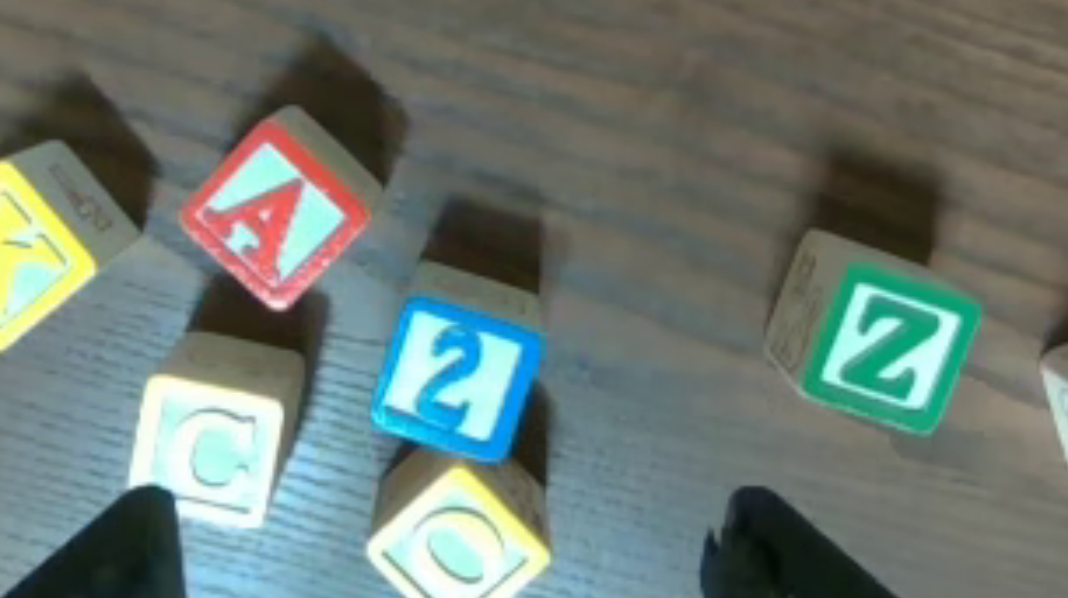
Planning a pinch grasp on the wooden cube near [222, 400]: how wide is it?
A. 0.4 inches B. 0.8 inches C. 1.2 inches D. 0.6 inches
C
